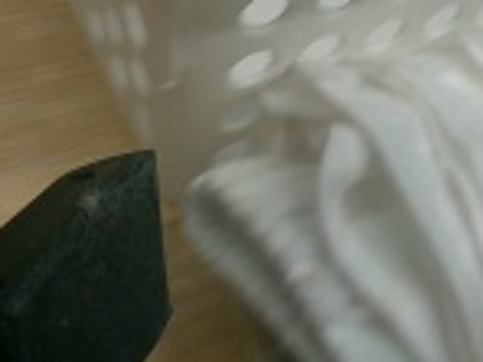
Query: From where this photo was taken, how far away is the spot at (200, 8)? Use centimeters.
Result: approx. 11.0 centimeters
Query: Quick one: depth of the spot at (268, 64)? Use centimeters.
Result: approx. 13.1 centimeters
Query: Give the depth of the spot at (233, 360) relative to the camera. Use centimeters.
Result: approx. 15.8 centimeters
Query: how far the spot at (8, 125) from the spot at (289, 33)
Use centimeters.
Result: approx. 8.6 centimeters
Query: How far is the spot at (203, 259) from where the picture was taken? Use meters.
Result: approx. 0.170 meters
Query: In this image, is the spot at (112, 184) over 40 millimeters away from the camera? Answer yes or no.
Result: yes
